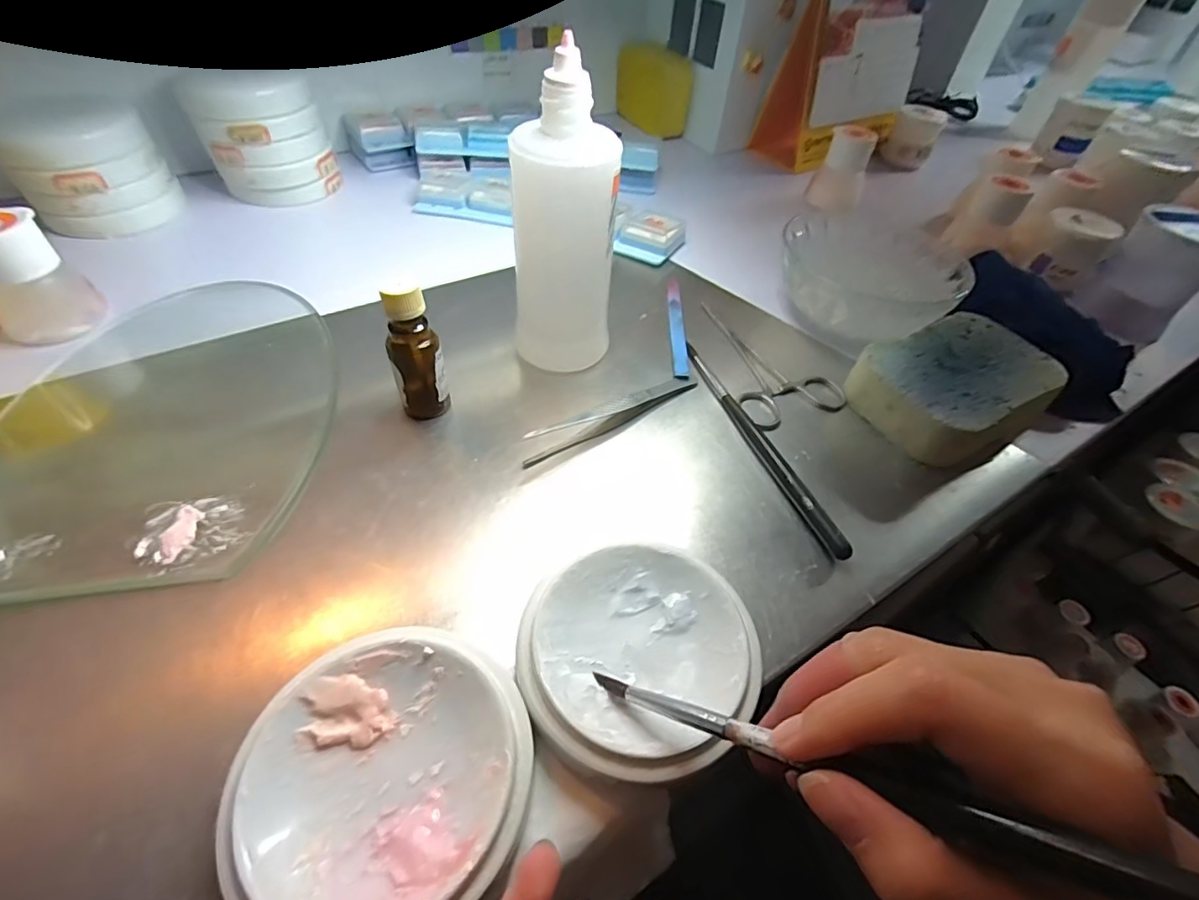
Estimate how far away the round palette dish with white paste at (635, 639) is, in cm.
20.8
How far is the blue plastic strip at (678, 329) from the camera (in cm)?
36.6
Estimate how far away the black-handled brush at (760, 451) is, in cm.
30.0
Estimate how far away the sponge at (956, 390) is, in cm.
32.7
